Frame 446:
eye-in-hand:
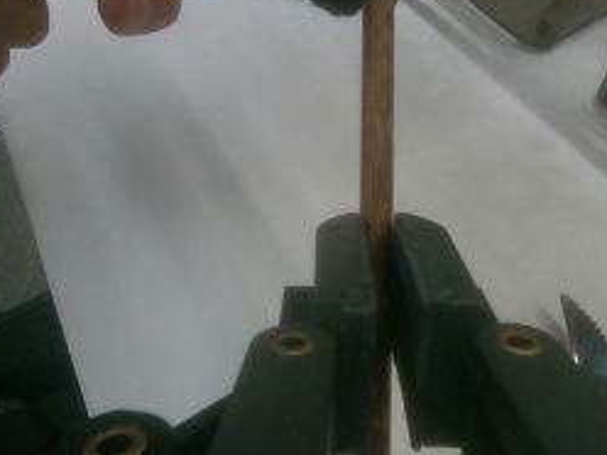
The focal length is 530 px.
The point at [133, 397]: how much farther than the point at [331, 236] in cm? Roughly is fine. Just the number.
10
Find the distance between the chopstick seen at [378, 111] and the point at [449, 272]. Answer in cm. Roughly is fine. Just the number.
3
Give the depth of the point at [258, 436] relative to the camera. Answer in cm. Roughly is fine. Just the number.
5
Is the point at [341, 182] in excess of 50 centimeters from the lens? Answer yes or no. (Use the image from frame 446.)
no
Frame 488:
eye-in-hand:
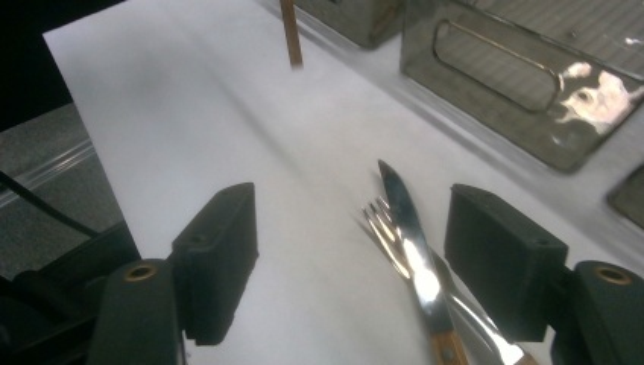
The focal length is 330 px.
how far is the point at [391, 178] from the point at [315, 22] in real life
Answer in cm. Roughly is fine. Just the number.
21
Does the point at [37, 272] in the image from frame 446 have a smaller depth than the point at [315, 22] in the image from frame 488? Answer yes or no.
no
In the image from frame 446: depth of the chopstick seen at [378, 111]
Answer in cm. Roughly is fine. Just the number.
9
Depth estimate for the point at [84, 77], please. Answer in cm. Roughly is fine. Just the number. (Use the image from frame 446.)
28
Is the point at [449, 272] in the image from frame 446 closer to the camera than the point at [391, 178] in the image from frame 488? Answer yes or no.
yes
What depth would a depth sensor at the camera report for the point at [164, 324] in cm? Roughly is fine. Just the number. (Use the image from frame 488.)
5
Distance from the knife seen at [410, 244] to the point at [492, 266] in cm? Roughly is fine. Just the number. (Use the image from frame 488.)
11
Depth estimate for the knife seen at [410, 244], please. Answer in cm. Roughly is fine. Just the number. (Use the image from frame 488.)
19
